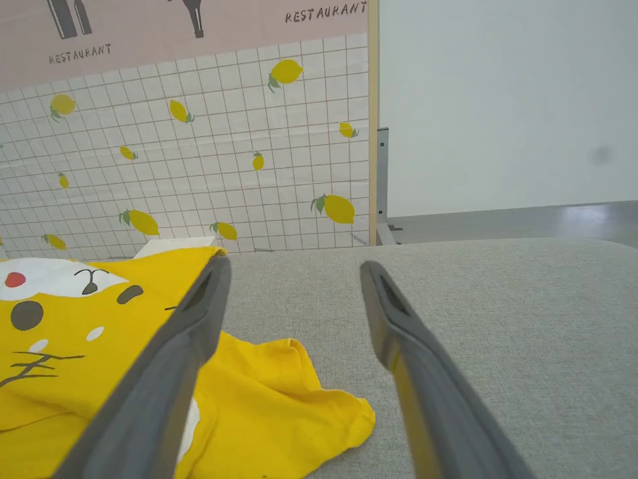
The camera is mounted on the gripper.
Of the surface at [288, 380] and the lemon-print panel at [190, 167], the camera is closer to the surface at [288, 380].
